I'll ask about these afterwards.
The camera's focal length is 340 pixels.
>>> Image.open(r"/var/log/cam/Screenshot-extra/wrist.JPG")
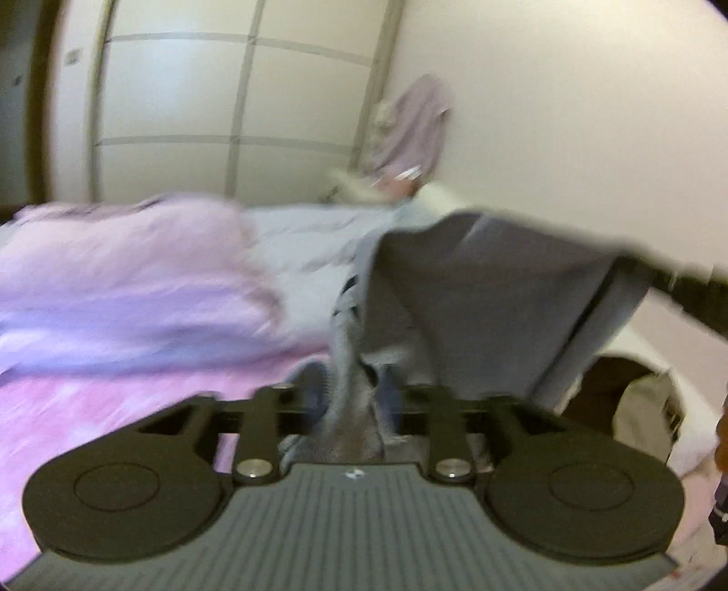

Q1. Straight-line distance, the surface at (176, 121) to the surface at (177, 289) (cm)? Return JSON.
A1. {"result_cm": 140.9}

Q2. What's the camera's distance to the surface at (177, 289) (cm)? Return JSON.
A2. {"result_cm": 56.0}

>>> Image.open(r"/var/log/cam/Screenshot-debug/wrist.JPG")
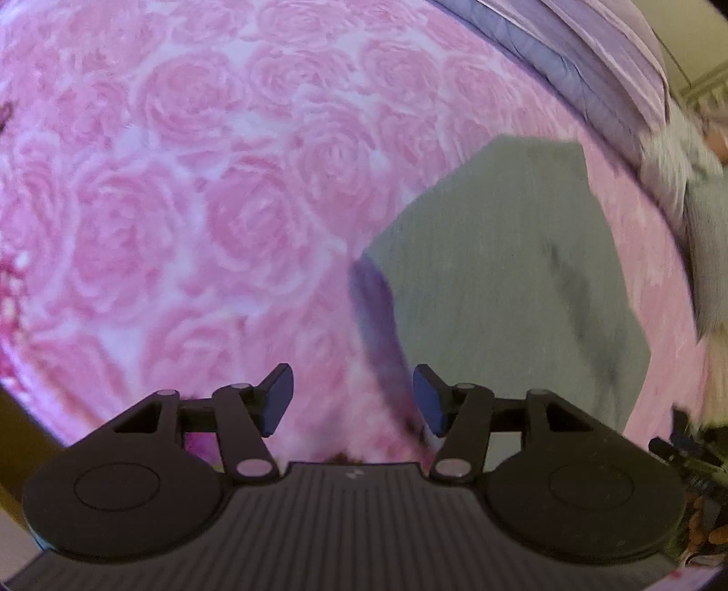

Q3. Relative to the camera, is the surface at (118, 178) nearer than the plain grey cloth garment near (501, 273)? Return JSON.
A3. {"result": true}

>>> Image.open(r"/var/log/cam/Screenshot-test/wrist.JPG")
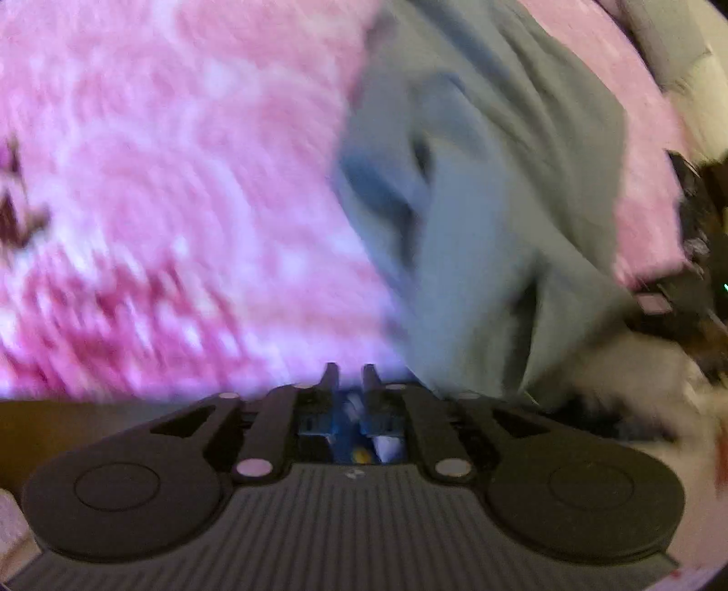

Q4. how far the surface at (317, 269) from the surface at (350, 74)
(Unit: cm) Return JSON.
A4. {"result_cm": 17.0}

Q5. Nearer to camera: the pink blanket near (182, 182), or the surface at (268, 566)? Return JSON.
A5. {"result": "surface at (268, 566)"}

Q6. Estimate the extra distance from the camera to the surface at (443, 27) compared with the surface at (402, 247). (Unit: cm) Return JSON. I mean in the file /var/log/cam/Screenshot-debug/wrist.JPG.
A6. {"result_cm": 12.7}

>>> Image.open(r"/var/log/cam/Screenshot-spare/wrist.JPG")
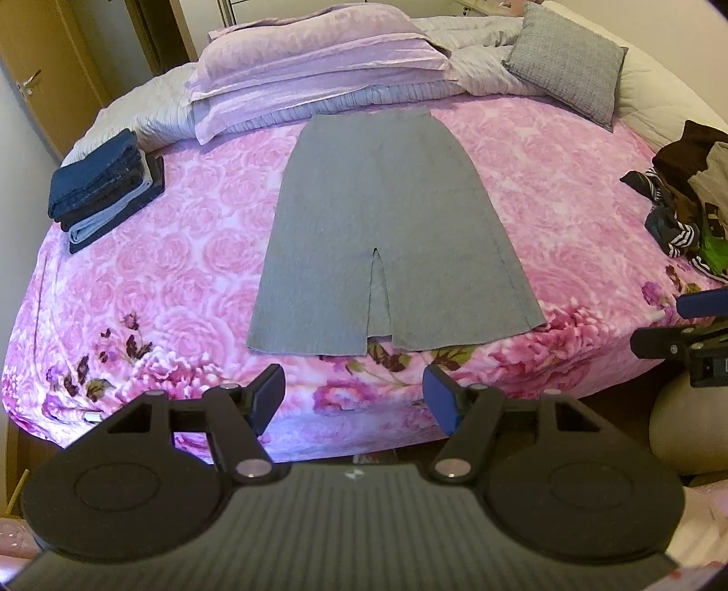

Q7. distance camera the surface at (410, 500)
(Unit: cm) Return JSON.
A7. {"result_cm": 5.3}

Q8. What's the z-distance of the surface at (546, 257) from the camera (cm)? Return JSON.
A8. {"result_cm": 53.0}

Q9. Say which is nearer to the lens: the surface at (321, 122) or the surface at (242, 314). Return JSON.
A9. {"result": "surface at (242, 314)"}

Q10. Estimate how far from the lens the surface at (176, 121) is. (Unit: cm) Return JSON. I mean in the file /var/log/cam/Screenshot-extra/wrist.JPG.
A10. {"result_cm": 144.7}

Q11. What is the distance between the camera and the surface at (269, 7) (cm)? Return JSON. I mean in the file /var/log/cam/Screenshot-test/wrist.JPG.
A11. {"result_cm": 22.1}

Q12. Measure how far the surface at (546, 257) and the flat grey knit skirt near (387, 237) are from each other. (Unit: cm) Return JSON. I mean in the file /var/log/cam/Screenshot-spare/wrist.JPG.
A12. {"result_cm": 28.5}

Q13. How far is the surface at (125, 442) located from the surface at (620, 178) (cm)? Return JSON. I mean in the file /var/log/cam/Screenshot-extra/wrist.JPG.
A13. {"result_cm": 112.4}

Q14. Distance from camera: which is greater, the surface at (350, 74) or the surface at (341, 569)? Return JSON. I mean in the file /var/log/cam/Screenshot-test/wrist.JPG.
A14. {"result": "surface at (350, 74)"}

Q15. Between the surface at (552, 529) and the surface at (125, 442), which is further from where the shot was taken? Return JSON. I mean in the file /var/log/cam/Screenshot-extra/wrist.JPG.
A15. {"result": "surface at (125, 442)"}

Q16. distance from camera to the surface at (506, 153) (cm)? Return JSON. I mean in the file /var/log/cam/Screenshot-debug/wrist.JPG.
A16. {"result_cm": 34.6}

